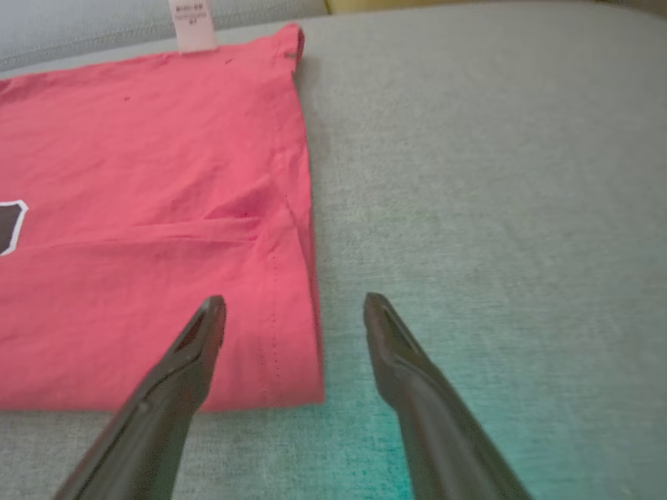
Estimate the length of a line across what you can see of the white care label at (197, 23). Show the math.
Actual span ≈ 2.5 cm
Endpoints: (175, 28), (212, 20)
Span in the image = √((212 − 175)² + (28 − 20)²) = 38 px
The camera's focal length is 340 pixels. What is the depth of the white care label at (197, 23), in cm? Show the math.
Distance = focal length × actual span ÷ span in the image = 340 × 2.5 ÷ 38 = 22.4 cm
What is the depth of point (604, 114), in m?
0.178
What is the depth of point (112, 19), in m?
0.428
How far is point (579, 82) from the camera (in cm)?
19.6
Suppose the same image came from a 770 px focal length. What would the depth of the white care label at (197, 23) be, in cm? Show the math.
Distance = focal length × actual span ÷ span in the image = 770 × 2.5 ÷ 38 = 50.7 cm
